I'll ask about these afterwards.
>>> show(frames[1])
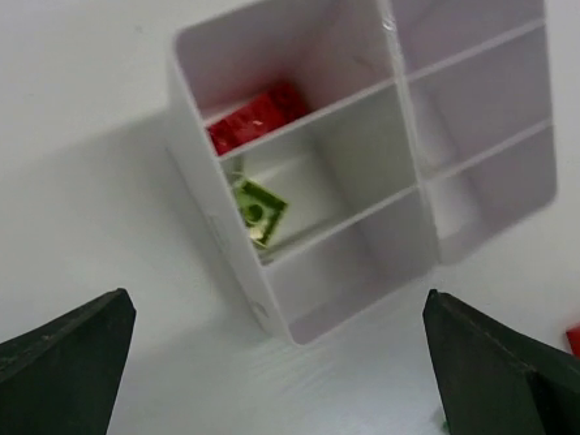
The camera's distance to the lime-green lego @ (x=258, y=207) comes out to 31.0 cm.
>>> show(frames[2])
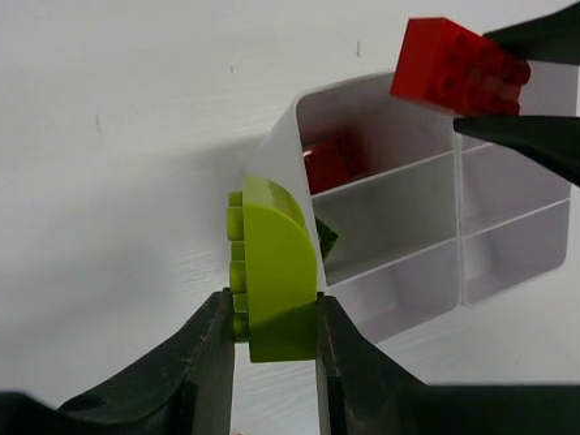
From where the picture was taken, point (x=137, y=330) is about 33.7 cm away.
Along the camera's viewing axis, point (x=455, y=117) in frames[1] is 35.9 cm out.
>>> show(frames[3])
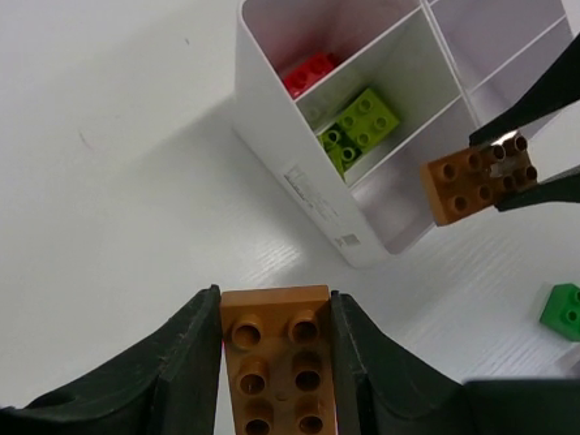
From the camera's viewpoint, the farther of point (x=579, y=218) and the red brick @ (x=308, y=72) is point (x=579, y=218).
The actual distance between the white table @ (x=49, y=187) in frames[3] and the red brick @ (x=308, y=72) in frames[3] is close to 18.7 cm.
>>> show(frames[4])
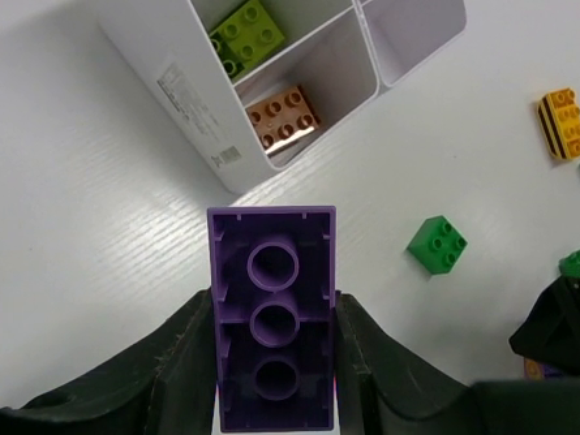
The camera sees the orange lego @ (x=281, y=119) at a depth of 33.1 cm.
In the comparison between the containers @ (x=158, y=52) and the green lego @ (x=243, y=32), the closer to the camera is the containers.
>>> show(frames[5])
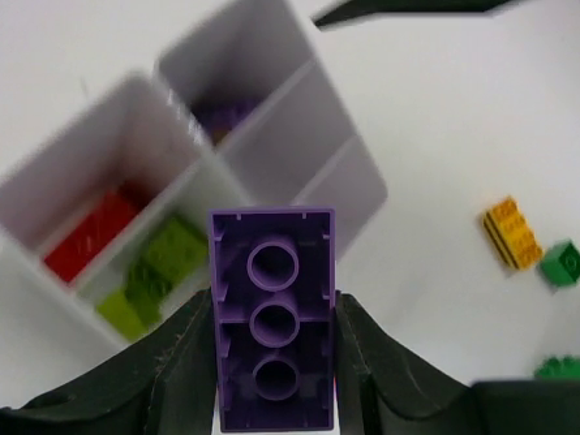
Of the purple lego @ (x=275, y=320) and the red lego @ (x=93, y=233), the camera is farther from the red lego.
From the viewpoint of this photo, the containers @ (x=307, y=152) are 37.4 cm away.
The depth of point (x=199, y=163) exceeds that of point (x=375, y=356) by 16.7 cm.
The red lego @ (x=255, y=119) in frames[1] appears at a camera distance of 31.4 cm.
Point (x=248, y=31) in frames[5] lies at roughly 32.0 cm from the camera.
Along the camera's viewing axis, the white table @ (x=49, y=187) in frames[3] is 33.8 cm out.
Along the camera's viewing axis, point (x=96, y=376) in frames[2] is 32.5 cm out.
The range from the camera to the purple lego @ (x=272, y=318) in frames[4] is 13.4 cm.
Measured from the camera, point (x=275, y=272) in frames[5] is 13.1 cm away.
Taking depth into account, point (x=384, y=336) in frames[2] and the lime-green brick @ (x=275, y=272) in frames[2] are 19.9 cm apart.
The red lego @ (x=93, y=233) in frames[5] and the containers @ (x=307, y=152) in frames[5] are 15.8 cm apart.
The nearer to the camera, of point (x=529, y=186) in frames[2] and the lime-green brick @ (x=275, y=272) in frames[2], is the lime-green brick @ (x=275, y=272) in frames[2].
